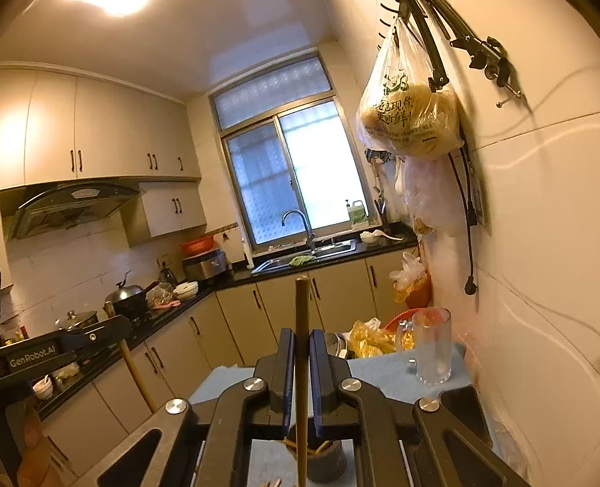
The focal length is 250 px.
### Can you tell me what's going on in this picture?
A black two-fingered gripper holds a thin wooden stick upright over a table in a home kitchen with pale cabinets, a dark countertop, a sink under a window and plastic bags hanging on the right wall.

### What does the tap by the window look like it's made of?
It looks like it's made of shiny metal.

### How far into the scene is the pale wooden chopstick at pixel (x=302, y=389), counting from the camera? Answer in centimetres. Tell me briefly.
Somewhere near 11 centimetres.

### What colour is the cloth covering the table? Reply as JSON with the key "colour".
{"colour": "light blue"}

### depth of the spot at (x=118, y=191)
Answer in centimetres. Tell me briefly.
The spot at (x=118, y=191) sits about 118 centimetres away.

### Need to know the nearer one: the dark round utensil cup at pixel (x=322, y=460) or the spot at (x=375, y=411). Tell me briefly.
The spot at (x=375, y=411) sits closer.

